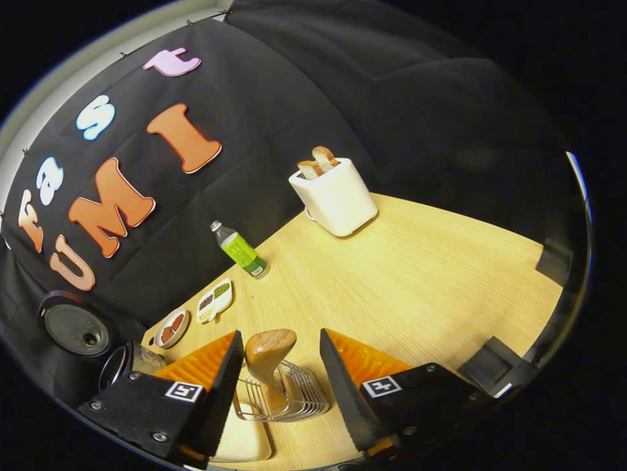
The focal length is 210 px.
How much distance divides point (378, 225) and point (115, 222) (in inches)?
36.15

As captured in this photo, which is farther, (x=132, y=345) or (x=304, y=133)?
(x=304, y=133)

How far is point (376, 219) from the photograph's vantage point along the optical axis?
479 millimetres

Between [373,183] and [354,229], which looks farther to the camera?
[373,183]

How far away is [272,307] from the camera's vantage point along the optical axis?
433 millimetres

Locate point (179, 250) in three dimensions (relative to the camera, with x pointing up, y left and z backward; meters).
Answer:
(-0.064, 0.517, -0.694)

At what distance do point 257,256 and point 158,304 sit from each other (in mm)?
661

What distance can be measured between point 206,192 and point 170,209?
157mm

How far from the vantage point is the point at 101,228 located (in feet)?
1.696

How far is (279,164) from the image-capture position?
732 mm

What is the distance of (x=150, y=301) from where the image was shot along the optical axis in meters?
0.712

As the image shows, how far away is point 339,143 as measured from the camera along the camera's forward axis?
2.590ft

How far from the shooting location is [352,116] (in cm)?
71.6

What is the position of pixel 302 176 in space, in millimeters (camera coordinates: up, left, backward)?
(173, 24, -528)

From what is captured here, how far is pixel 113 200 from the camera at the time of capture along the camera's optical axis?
0.514 meters

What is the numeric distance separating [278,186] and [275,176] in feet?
0.145

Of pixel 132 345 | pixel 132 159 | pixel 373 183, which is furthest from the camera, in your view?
pixel 373 183

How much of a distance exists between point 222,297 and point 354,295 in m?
0.428

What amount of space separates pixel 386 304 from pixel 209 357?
0.857 ft

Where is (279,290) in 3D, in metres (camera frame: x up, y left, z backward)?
(-0.147, 0.078, -0.475)

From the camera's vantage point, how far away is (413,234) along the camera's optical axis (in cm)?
36.7

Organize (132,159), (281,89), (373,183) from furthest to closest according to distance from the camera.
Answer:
(373,183) > (281,89) > (132,159)
